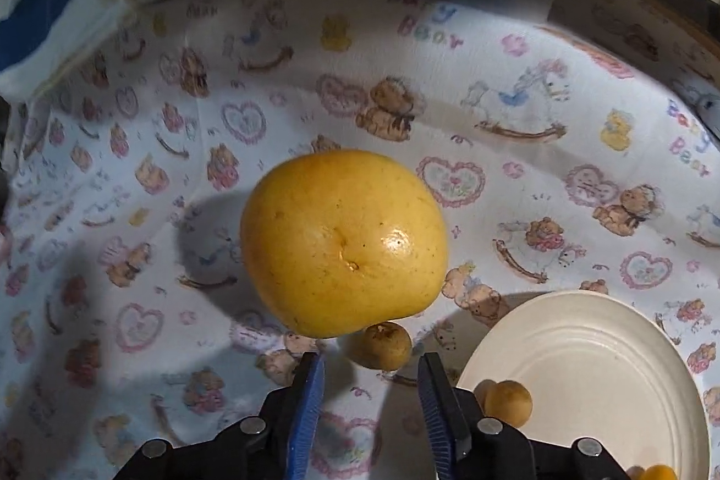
[request] For someone opposite the camera, to bring the small brown fruit at x=379, y=344 closer to the small tan fruit at x=509, y=402, should I say move it to your left or right?
(a) left
(b) right
[reply] (a)
[request] Which of the small tan fruit at x=509, y=402 or the large yellow pear-like fruit at x=344, y=242 leaves more empty space between itself and the top of the image?
(a) the large yellow pear-like fruit
(b) the small tan fruit
[reply] (b)
[request] Which way must the camera pan, right or left, for the cream plate at x=591, y=399 to arrive at the middle of the frame?
(a) left
(b) right
[reply] (b)
[request] Which direction, right or left as seen in the image, should the small tan fruit at x=509, y=402 be nudged to get it closer to the large yellow pear-like fruit at x=344, y=242?
(a) left
(b) right
[reply] (a)
